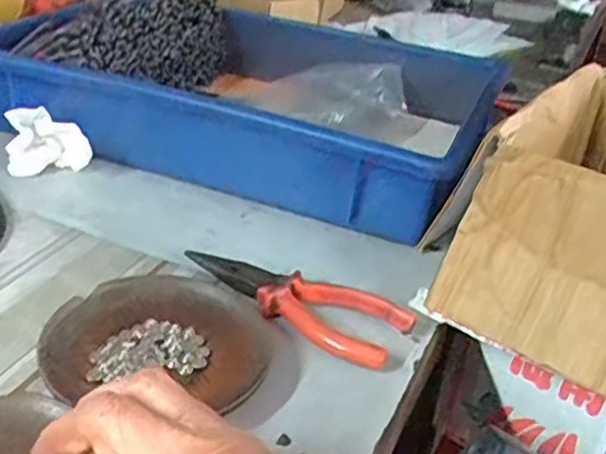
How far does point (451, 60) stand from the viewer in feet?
2.332

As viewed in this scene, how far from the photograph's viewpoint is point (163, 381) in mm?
260

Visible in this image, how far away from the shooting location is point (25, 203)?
49.5 cm

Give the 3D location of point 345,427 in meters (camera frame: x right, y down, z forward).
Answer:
(0.021, 0.098, 0.342)

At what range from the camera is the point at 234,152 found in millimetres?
526

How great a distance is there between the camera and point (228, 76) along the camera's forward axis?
29.55 inches

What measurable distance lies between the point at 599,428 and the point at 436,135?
34.8 cm

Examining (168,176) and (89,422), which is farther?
(168,176)

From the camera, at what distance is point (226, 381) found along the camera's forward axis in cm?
35.7

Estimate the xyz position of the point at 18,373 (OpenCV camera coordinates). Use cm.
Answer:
(-14.2, 7.3, 34.7)

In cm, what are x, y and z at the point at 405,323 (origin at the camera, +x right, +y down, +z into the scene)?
(5.9, 5.5, 40.2)

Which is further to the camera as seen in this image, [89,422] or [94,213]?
[94,213]

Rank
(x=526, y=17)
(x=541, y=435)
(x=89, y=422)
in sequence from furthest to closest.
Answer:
(x=526, y=17) > (x=541, y=435) > (x=89, y=422)

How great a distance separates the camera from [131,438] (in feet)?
0.777

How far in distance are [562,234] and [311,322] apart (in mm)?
147

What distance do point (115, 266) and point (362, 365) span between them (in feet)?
0.565

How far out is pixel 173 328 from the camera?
14.93 inches

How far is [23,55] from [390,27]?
554mm

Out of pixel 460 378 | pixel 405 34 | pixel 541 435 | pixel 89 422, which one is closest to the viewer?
pixel 89 422

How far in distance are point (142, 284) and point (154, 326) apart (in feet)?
0.118

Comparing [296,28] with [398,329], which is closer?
[398,329]

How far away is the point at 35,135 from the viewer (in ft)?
1.763

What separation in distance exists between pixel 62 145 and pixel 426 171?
0.283 metres
